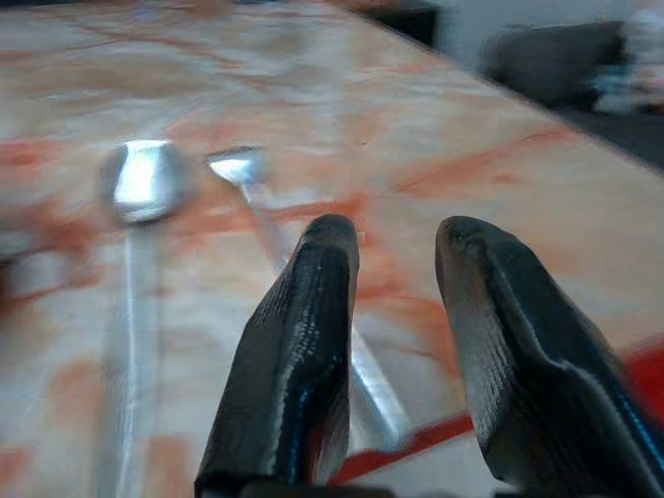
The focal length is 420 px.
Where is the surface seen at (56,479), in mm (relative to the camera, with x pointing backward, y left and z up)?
(-115, 76, -66)

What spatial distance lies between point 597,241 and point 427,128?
5.92 inches

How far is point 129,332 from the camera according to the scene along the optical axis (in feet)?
0.514

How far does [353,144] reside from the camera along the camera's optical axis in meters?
0.288

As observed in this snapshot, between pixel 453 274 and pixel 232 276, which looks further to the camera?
pixel 232 276

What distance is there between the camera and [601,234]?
20.3cm

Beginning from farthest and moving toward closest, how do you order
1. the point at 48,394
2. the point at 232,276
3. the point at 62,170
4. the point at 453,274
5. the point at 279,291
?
1. the point at 62,170
2. the point at 232,276
3. the point at 48,394
4. the point at 453,274
5. the point at 279,291

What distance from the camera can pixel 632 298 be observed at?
6.62 inches

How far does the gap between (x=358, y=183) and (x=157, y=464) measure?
0.174 m

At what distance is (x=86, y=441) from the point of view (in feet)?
0.407

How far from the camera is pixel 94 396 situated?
13.6 centimetres

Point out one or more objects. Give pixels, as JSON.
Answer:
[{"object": "spoon", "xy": [141, 182]}]

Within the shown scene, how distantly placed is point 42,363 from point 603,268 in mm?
226

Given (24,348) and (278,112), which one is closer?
(24,348)

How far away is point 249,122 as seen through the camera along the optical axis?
31.8 centimetres

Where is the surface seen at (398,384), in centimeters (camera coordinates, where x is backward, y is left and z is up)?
(-13.6, -2.2, -4.6)

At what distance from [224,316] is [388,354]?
64 millimetres

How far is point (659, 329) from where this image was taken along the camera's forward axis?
0.155 m
